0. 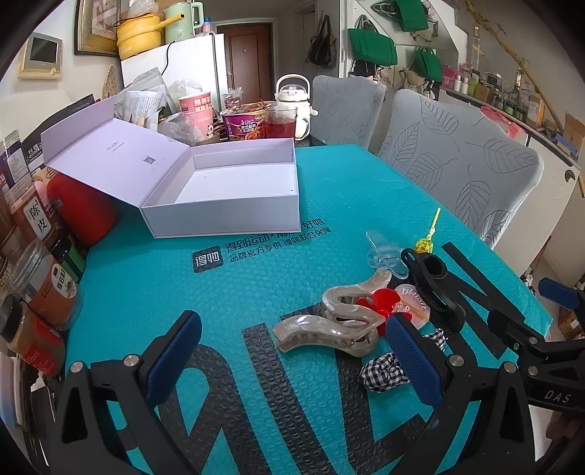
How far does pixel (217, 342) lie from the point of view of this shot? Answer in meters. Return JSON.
{"result_m": 0.190}
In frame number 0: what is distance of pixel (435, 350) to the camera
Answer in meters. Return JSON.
{"result_m": 0.068}
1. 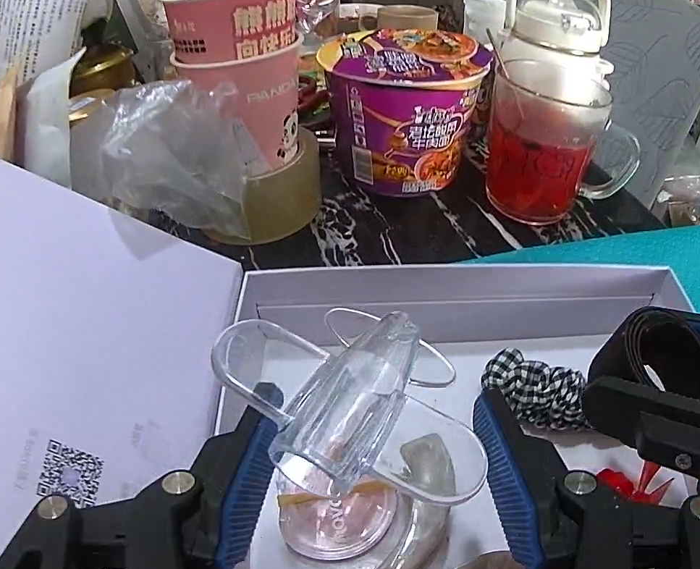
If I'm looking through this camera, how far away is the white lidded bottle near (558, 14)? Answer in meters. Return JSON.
{"result_m": 0.276}
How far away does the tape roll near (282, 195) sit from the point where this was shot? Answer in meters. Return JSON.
{"result_m": 0.298}
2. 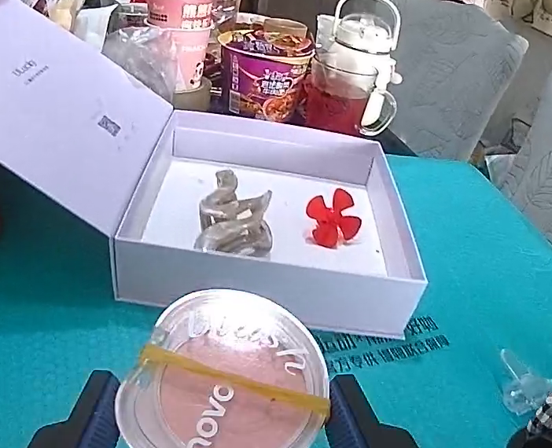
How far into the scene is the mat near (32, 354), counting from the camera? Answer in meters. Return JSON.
{"result_m": 0.283}
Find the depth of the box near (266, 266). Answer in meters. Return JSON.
{"result_m": 0.319}
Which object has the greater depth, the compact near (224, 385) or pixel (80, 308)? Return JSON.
{"result": "pixel (80, 308)"}
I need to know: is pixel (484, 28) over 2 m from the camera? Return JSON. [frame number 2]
{"result": false}
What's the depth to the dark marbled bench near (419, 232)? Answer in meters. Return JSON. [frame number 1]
{"result_m": 0.316}
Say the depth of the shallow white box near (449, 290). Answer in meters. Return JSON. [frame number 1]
{"result_m": 0.203}
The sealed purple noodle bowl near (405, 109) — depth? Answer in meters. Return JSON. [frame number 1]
{"result_m": 0.280}
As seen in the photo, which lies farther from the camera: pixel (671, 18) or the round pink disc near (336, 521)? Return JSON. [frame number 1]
{"result": "pixel (671, 18)"}
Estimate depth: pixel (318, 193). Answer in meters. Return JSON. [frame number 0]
{"result_m": 0.365}
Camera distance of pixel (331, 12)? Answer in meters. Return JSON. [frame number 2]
{"result_m": 2.858}
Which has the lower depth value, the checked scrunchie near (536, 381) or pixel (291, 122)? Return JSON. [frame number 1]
{"result": "checked scrunchie near (536, 381)"}
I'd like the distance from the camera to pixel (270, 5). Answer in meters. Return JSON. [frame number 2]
{"result_m": 3.678}
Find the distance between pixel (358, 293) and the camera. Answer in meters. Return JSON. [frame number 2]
{"result_m": 0.331}
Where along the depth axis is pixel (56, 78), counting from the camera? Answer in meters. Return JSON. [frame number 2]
{"result_m": 0.364}
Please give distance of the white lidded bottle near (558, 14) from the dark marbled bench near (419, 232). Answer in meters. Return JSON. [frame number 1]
{"result_m": 0.213}
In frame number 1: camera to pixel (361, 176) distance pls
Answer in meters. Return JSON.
{"result_m": 0.341}
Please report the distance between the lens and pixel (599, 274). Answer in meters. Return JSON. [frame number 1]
{"result_m": 0.196}
